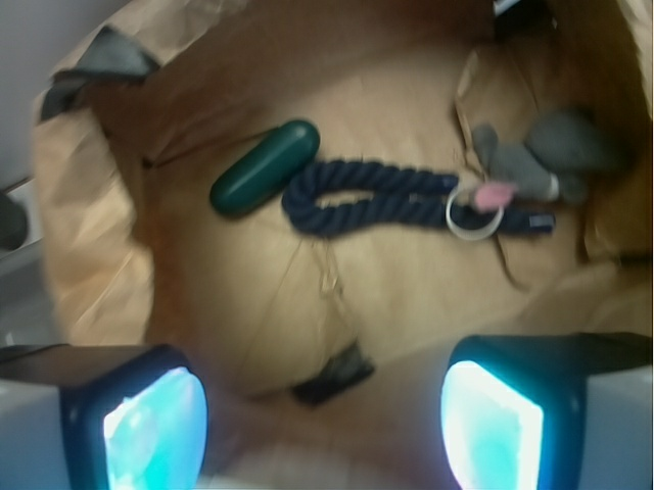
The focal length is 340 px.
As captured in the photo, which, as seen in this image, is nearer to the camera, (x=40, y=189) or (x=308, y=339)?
(x=40, y=189)

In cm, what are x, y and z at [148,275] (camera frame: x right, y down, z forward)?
(-5.2, 0.8, 10.7)

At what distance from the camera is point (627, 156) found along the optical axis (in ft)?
0.47

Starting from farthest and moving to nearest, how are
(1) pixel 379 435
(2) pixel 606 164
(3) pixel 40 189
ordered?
(1) pixel 379 435 → (2) pixel 606 164 → (3) pixel 40 189

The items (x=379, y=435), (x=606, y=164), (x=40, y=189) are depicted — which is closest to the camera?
(x=40, y=189)

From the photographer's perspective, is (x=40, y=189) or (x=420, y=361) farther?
(x=420, y=361)

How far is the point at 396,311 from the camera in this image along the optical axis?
0.20m

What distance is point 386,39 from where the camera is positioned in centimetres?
20.2

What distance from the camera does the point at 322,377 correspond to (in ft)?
0.66

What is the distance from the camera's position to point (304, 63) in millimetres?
204

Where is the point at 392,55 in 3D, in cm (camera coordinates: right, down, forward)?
(5.2, -12.2, 20.6)

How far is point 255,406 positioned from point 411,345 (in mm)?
100

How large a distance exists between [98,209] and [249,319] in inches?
4.59

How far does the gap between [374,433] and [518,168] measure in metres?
0.17

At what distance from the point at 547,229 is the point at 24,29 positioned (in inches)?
15.17

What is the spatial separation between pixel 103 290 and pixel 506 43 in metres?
0.25

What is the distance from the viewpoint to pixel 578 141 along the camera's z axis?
0.511 ft

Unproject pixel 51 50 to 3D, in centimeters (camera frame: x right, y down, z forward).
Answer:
(-19.4, -15.0, 22.8)

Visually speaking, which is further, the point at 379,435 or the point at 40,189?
the point at 379,435

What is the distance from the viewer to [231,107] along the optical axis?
20.7cm

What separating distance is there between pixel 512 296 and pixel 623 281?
0.06 m

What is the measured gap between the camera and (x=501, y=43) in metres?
0.20

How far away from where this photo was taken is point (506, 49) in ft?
0.64
